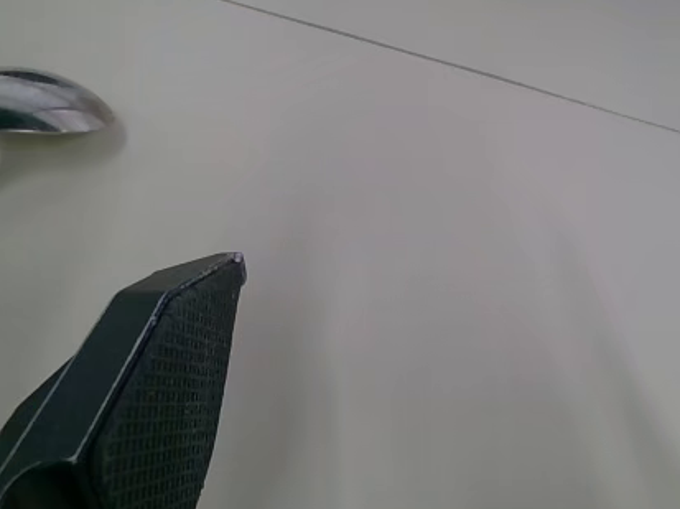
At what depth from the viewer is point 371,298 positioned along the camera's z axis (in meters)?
0.17

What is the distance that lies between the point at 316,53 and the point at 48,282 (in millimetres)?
151

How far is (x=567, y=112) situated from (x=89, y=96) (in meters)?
0.20

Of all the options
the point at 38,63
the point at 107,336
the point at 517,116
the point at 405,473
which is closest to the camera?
the point at 107,336

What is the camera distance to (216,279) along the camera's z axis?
0.299 ft

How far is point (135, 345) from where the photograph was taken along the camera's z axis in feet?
0.23

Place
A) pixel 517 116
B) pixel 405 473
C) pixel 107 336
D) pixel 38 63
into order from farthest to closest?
pixel 517 116
pixel 38 63
pixel 405 473
pixel 107 336

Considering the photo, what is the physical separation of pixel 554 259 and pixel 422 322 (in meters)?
0.06

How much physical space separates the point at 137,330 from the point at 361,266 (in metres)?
0.11

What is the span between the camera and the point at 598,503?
0.14 m

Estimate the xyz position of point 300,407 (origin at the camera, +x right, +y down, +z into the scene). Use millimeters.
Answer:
(-8, 33, 141)

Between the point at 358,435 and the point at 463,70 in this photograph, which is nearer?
the point at 358,435

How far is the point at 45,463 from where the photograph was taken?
5.7cm

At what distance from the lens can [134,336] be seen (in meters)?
0.07

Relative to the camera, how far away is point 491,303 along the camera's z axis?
0.18 m

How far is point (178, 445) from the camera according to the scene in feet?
0.25

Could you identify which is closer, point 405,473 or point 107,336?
point 107,336

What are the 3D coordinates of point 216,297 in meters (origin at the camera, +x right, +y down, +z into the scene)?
(-0.017, 0.006, 0.092)

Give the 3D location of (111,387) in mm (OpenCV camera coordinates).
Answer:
(-22, 13, 64)

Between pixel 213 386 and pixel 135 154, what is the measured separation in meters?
0.11

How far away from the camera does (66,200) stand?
16.8 centimetres

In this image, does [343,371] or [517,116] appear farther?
[517,116]

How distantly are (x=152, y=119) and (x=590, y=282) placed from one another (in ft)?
0.47
